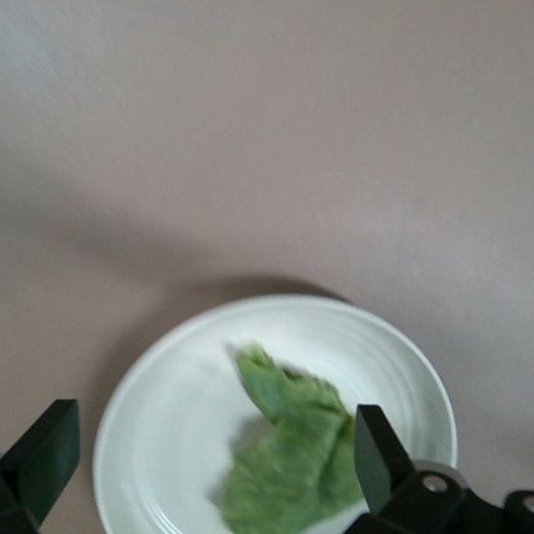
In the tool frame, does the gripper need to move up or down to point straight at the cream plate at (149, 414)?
Down.

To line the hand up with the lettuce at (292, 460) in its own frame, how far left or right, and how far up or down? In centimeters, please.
Right 3.6 centimeters, down 6.6 centimeters.

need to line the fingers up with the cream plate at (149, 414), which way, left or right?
Left.

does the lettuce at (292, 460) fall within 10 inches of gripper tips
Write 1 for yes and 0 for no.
1

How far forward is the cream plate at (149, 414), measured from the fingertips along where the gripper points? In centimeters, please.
8.3 centimeters.

